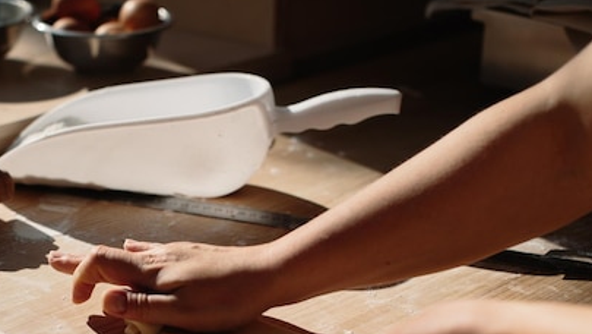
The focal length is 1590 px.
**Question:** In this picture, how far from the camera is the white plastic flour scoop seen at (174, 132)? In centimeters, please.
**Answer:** Roughly 138.4 cm.

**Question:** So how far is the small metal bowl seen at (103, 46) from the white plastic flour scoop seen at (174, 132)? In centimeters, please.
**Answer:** 35.1 cm

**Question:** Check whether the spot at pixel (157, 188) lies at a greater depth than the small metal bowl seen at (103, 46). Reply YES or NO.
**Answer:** NO

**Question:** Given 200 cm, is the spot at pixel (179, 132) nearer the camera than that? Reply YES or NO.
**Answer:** YES

